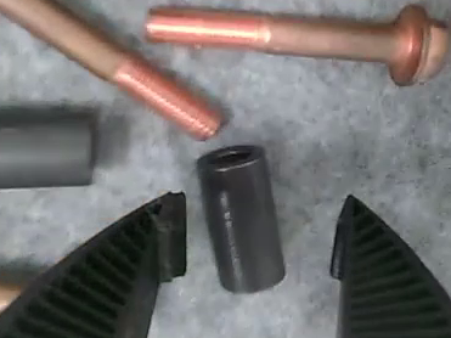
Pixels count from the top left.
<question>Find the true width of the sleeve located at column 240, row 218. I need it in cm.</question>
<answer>1.8</answer>
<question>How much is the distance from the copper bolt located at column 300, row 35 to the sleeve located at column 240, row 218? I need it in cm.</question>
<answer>4.8</answer>
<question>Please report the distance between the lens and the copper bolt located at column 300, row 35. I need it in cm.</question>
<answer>13.7</answer>
